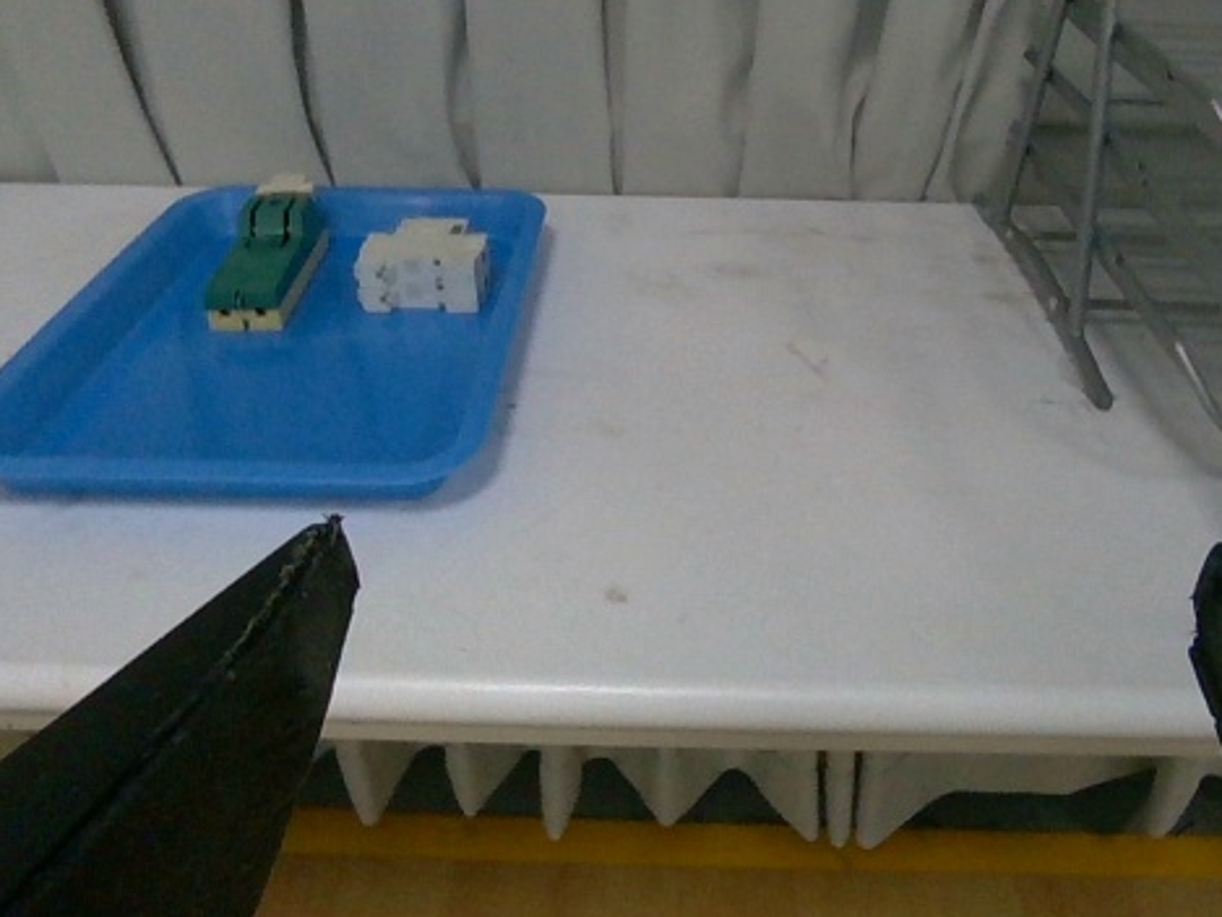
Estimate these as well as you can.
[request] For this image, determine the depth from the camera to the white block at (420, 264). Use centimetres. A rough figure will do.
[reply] Approximately 62 cm
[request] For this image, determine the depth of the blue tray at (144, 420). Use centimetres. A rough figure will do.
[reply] Approximately 55 cm
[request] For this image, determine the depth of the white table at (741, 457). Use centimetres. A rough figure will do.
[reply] Approximately 53 cm
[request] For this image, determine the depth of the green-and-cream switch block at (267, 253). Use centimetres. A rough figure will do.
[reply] Approximately 65 cm
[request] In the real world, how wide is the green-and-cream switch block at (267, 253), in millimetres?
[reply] Approximately 52 mm
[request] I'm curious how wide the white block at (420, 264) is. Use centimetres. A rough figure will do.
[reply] Approximately 8 cm
